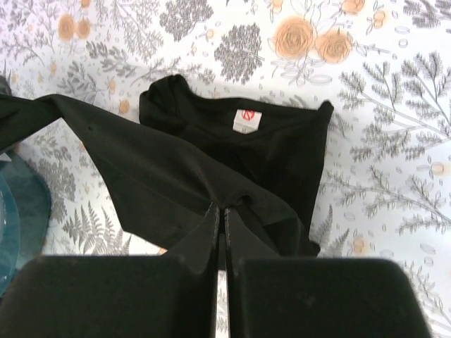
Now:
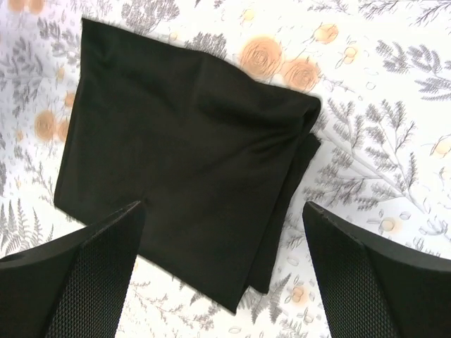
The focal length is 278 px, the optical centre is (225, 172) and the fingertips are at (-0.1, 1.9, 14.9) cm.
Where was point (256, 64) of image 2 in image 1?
[290, 45]
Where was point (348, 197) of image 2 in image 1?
[395, 150]
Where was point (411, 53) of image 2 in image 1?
[439, 5]
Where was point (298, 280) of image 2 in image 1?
[357, 234]
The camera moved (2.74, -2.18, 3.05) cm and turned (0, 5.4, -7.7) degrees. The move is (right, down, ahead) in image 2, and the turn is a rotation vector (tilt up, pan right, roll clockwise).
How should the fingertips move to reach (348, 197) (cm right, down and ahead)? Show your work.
In image 1: (395, 150)
Lens distortion: small
Without the rotation = (395, 150) rotated by (0, -5.4, 7.7) degrees = (362, 171)
Parallax in y = 171 - 197 = -26 px
Pixels from centre = 171 - 172 = -1 px
Depth = (focal length · move down - pixels from centre · move ahead) / parallax = (278 · (-2.18) - (-1) · 3.05) / (-26) = (-606.04 - (-3.05)) / (-26) = -602.99 / (-26) = 23.2 cm
Right of the camera = (x - centre x) · depth / focal length = (348 - 225) · 23.2 / 278 = 10.3 cm
Down from the camera = (y - centre y) · depth / focal length = (197 - 172) · 23.2 / 278 = 2.1 cm
From the fingertips = (right, down, depth) - fingertips = (10.3, 2.1, 23.2) - (-0.1, 1.9, 14.9) = (10.4, 0.2, 8.3) cm
Between the fingers? no
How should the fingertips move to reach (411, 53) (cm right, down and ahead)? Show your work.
In image 1: (439, 5)
Lens distortion: small
Without the rotation = (439, 5) rotated by (0, -5.4, 7.7) degrees = (419, 43)
Parallax in y = 43 - 53 = -10 px
Pixels from centre = 43 - 172 = -129 px
Depth = (focal length · move down - pixels from centre · move ahead) / parallax = (278 · (-2.18) - (-129) · 3.05) / (-10) = (-606.04 - (-393.45)) / (-10) = -212.59 / (-10) = 21.3 cm
Right of the camera ≈ 14.4 cm
Down from the camera ≈ -9.3 cm
From the fingertips = (right, down, depth) - fingertips = (14.4, -9.3, 21.3) - (-0.1, 1.9, 14.9) = (14.5, -11.2, 6.4) cm
Between the fingers? no
